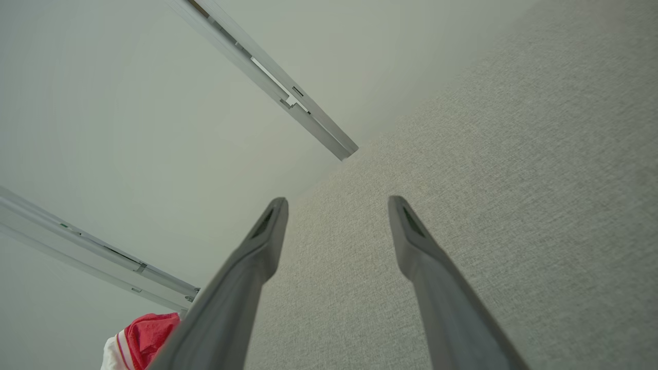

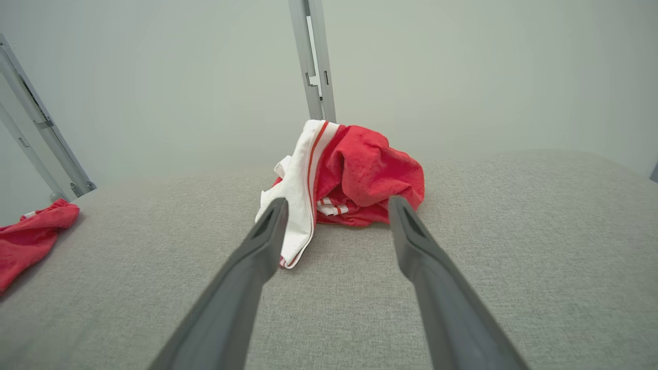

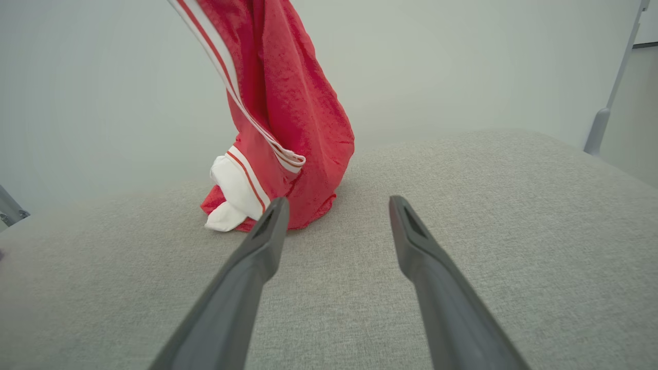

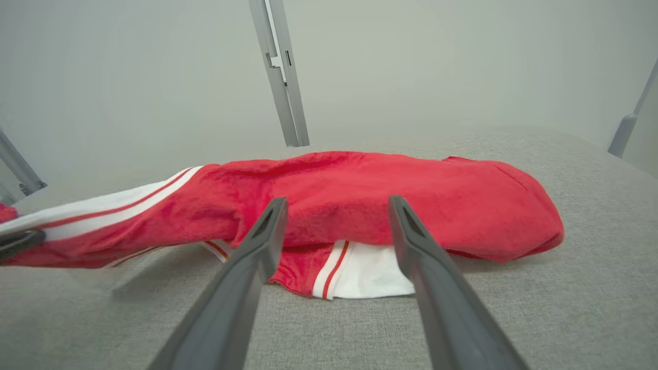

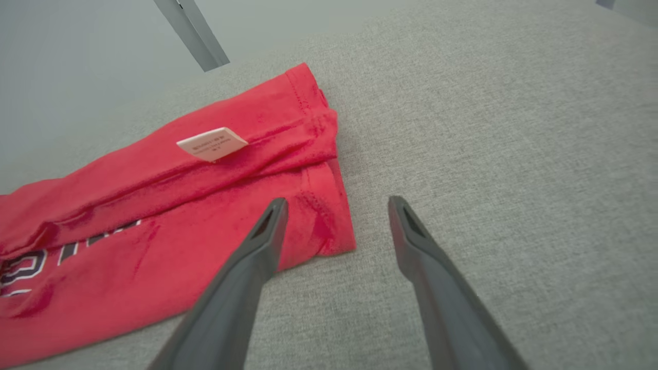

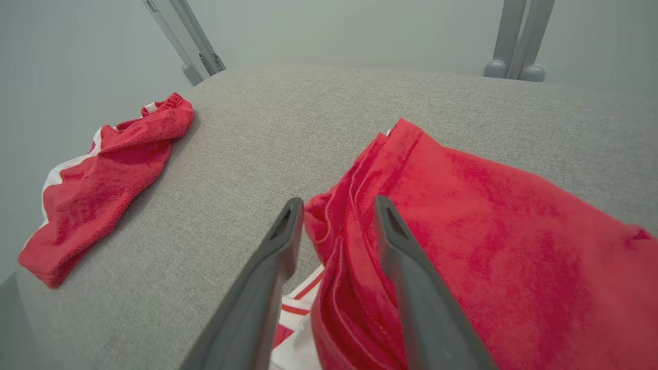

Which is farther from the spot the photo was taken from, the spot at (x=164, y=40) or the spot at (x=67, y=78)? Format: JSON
{"answer": "spot at (x=164, y=40)"}

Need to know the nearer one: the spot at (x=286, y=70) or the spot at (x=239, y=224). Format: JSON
{"answer": "spot at (x=239, y=224)"}

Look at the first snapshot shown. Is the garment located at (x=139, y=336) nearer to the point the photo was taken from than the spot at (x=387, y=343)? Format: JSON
{"answer": false}

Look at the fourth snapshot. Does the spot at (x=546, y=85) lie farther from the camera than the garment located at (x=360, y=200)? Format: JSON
{"answer": true}

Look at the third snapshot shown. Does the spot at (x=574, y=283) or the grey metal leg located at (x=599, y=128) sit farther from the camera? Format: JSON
{"answer": "grey metal leg located at (x=599, y=128)"}

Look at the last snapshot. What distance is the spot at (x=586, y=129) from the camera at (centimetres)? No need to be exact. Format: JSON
{"answer_cm": 20}

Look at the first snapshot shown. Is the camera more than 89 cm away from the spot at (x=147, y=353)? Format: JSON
{"answer": false}

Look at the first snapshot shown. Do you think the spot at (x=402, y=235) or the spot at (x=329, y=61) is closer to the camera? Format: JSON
{"answer": "spot at (x=402, y=235)"}

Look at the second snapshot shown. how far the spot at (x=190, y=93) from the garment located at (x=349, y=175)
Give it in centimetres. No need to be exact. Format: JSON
{"answer_cm": 75}

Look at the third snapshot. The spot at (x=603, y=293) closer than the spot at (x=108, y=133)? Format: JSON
{"answer": true}

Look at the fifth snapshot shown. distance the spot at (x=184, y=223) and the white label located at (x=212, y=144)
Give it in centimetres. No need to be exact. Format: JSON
{"answer_cm": 6}

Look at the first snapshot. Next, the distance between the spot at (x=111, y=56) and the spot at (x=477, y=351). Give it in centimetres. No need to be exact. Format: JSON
{"answer_cm": 95}

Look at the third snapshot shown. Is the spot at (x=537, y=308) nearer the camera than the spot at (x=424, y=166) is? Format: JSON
{"answer": true}

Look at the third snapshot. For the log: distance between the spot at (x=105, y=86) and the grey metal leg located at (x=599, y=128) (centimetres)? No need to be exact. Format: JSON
{"answer_cm": 145}

